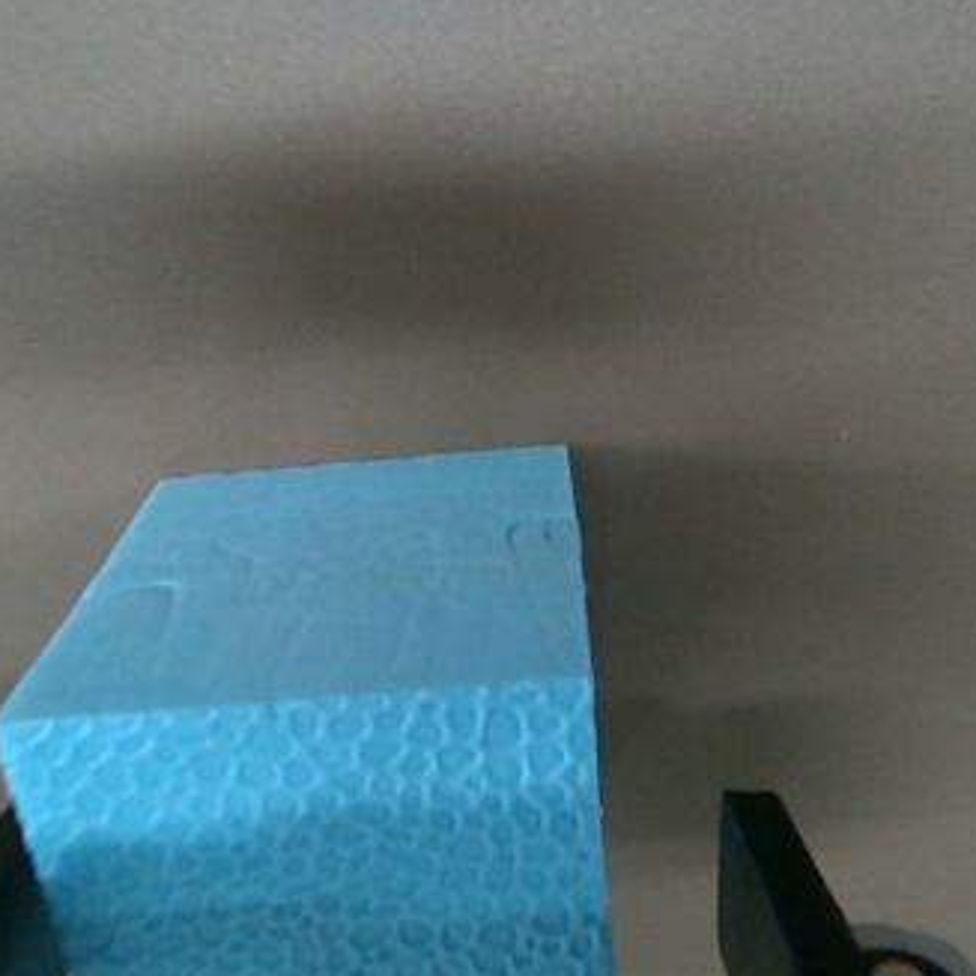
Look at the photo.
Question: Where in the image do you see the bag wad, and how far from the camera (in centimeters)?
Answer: Not found.

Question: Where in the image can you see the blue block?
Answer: 326,807

